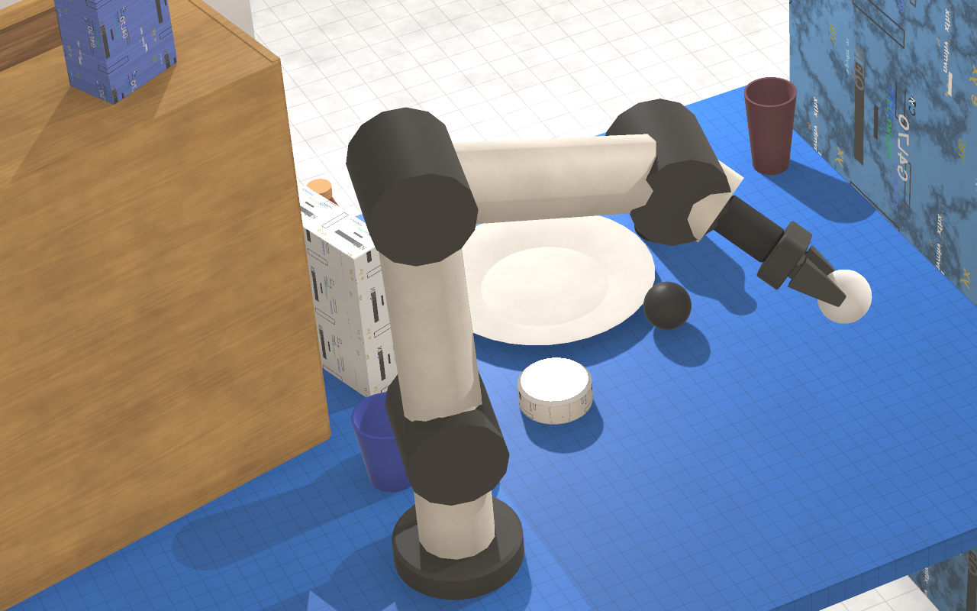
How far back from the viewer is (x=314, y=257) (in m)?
3.23

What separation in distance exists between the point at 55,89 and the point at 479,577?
0.67 meters

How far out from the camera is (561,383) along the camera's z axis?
10.616 feet

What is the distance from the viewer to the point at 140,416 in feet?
9.99

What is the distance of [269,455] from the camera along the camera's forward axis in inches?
125.80

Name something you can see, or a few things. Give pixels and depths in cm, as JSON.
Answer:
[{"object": "ball", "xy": [852, 299], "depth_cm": 294.9}, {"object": "box", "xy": [347, 296], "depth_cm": 321.2}]

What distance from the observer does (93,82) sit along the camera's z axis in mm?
2884

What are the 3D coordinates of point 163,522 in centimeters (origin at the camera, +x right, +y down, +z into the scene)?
(-35.8, 23.9, 314.2)

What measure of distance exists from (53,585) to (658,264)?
2.785 ft

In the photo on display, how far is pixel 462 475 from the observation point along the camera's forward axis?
115.24 inches

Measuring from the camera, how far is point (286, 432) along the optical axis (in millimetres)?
3194

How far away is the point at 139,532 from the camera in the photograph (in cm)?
312.6

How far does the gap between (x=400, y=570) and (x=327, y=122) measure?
6.494 feet

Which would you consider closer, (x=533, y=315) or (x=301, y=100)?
(x=533, y=315)

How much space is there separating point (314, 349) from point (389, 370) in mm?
155

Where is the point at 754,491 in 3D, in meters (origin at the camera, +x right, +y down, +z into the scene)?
(0.292, 0.204, 3.124)

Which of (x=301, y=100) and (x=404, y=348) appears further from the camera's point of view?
(x=301, y=100)

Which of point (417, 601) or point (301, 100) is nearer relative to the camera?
point (417, 601)
